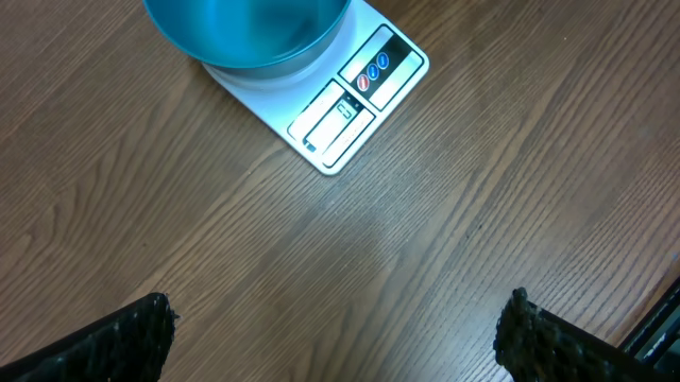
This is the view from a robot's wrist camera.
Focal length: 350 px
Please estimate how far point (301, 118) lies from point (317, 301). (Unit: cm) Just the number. 17.4
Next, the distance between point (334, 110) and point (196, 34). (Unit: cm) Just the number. 13.6
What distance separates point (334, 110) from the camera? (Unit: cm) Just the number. 32.5
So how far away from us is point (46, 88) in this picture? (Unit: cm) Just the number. 35.6
